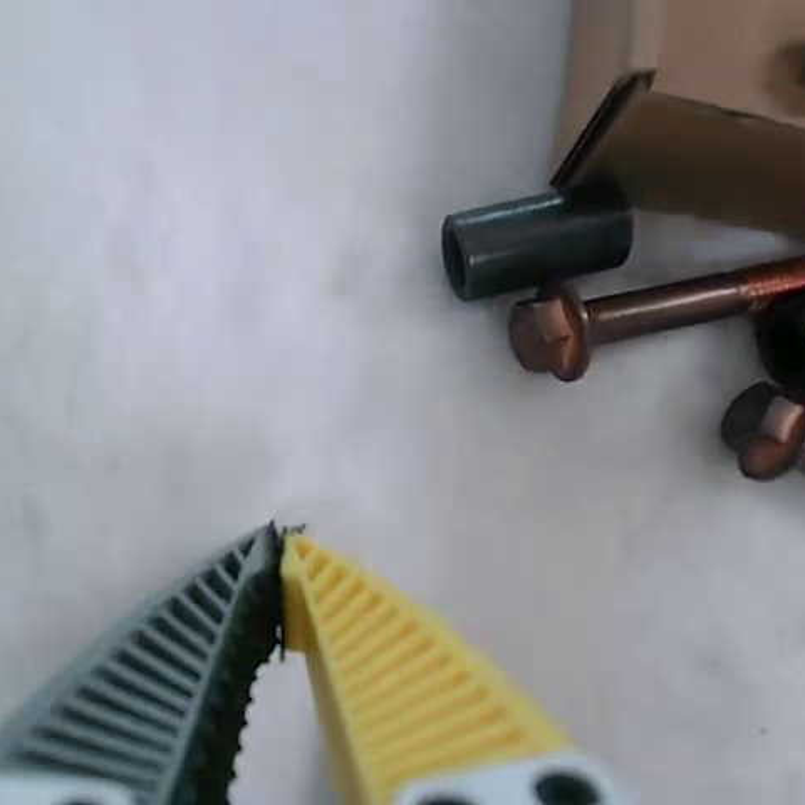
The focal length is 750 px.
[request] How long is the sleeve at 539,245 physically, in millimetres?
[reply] Probably 37mm.
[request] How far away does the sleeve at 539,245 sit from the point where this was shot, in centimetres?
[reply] That's 14.9cm.
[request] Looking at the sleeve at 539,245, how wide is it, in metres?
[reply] Looks like 0.017m.
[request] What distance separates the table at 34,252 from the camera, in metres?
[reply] Approximately 0.163m.
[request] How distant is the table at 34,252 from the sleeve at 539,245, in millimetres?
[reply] About 105mm.
